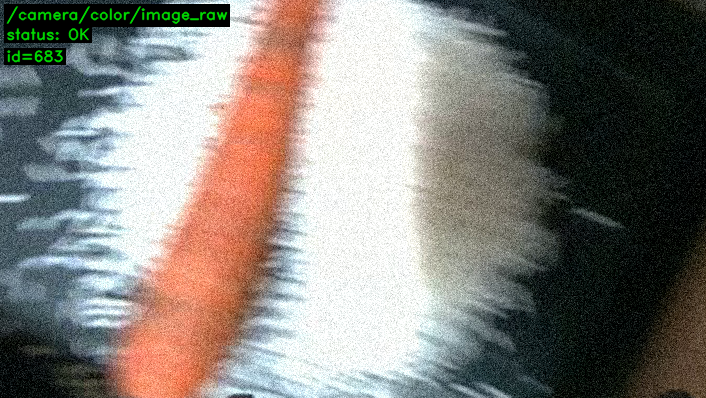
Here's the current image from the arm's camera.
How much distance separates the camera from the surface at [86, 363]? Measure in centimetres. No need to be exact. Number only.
21
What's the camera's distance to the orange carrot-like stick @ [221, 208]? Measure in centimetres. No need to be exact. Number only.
19
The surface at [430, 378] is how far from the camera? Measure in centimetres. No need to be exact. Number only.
21
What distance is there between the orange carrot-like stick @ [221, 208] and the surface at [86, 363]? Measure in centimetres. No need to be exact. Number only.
7
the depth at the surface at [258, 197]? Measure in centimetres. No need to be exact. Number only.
19
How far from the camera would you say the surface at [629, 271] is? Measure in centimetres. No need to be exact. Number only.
20
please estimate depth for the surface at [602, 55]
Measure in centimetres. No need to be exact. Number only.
21
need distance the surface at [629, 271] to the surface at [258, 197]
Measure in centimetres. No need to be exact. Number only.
12
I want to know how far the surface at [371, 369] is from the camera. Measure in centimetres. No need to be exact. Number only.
21
